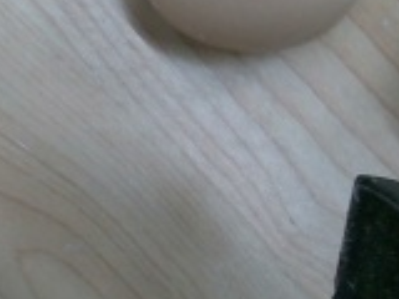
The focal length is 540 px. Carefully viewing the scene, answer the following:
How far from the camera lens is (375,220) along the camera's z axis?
0.305 ft

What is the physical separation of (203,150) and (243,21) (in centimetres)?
3.4

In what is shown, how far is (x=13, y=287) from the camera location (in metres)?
0.13

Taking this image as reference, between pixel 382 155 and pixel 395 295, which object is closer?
pixel 395 295

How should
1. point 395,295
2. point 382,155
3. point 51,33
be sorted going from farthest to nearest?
point 382,155
point 51,33
point 395,295

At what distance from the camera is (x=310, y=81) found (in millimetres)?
148

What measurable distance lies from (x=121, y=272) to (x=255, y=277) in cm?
3.5

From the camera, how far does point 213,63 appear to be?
14.1cm

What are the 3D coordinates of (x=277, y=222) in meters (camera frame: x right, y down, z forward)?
(0.019, 0.019, 0.146)

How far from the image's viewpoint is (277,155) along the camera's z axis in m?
0.15

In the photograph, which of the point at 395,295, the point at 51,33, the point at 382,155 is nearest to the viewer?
the point at 395,295

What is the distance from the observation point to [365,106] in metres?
0.15

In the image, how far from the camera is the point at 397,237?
89 millimetres

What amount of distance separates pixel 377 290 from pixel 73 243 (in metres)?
0.07

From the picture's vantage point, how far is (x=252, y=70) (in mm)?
144

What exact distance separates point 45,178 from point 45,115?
15 mm

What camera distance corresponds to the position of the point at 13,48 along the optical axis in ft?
0.42

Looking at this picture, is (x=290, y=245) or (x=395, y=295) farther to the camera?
(x=290, y=245)

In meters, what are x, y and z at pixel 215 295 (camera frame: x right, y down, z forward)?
(0.004, 0.037, 0.141)

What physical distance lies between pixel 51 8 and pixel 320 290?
9.9 cm

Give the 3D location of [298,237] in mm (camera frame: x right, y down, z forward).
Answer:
(24, 23, 147)

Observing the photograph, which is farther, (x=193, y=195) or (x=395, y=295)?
(x=193, y=195)

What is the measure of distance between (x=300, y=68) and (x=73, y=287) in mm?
80
